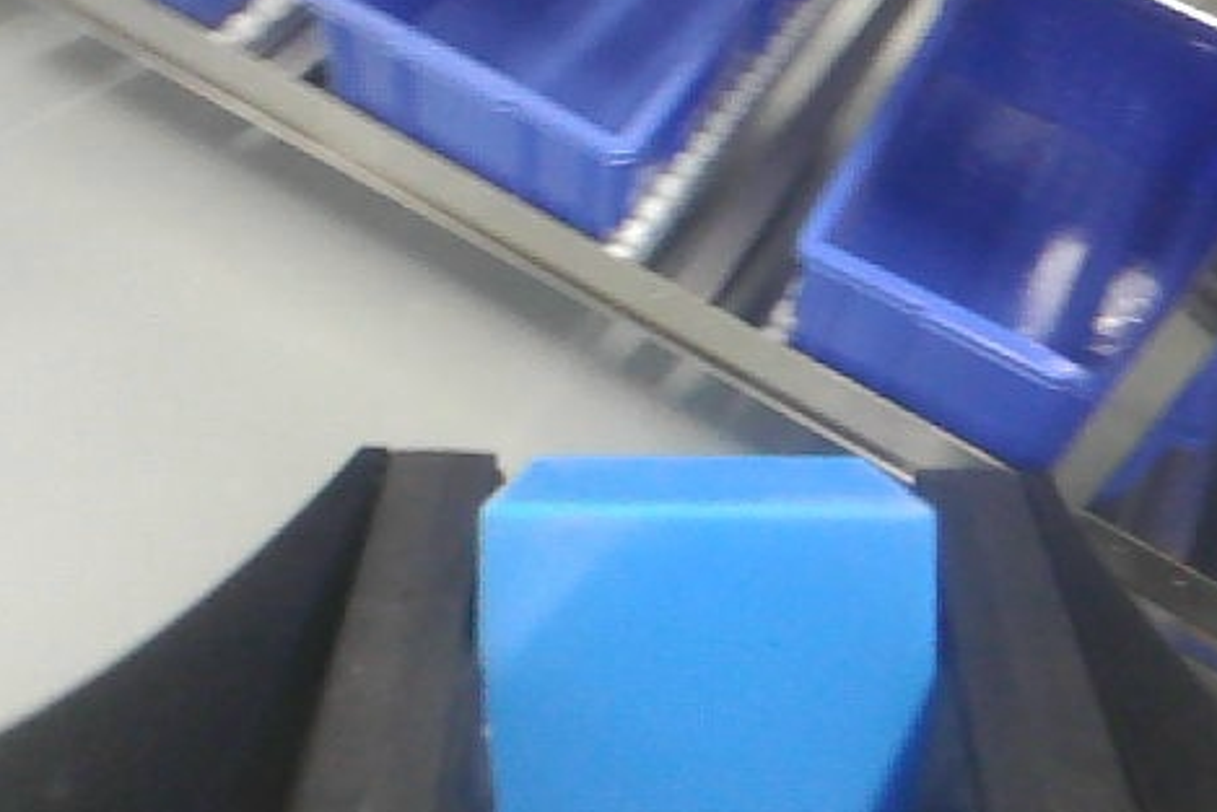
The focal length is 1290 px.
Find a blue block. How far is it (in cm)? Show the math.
Pixel: (707, 631)
Endpoints: (489, 706), (925, 706)
Span in pixels = 925 − 489 = 436 px
Physical span ≈ 3.2 cm
Distance = focal length × physical span / span in pixels = 1290 × 3.2 / 436 = 9.5 cm
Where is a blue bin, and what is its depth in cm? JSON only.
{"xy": [538, 9], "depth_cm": 132.1}
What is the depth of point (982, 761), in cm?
8.1
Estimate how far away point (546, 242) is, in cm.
123.2
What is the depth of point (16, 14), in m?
1.56
